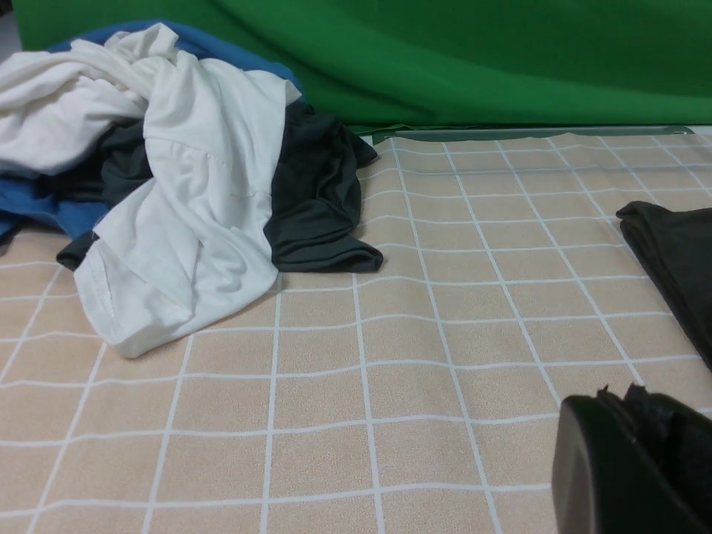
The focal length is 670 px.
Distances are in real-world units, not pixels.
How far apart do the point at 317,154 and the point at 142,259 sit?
6.86 inches

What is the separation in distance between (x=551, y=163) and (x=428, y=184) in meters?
0.112

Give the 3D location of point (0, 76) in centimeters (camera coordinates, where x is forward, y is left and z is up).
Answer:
(50.2, 26.3, 14.2)

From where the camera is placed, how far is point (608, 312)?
0.393 metres

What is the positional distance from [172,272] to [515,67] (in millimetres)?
385

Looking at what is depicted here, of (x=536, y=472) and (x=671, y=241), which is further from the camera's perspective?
(x=671, y=241)

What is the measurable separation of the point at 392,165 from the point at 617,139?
21.0 cm

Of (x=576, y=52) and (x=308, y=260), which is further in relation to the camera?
(x=576, y=52)

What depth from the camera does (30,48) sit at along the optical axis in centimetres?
62.8

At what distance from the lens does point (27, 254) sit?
1.474 ft

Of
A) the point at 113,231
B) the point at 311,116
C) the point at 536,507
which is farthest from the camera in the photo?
the point at 311,116

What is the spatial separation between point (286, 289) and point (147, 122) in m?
0.159

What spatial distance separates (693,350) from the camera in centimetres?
36.4

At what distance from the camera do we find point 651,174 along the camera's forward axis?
545mm

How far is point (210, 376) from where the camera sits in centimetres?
34.8

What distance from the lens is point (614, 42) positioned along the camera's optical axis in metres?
0.606

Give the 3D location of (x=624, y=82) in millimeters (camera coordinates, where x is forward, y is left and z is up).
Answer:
(627, -249, 171)

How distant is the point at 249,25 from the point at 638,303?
0.401m

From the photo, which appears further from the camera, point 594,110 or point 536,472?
point 594,110

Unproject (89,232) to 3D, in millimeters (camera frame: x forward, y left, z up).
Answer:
(438, 173, 22)

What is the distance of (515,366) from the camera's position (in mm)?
355

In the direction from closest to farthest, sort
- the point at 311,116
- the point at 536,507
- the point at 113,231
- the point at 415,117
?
the point at 536,507 → the point at 113,231 → the point at 311,116 → the point at 415,117

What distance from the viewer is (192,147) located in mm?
452
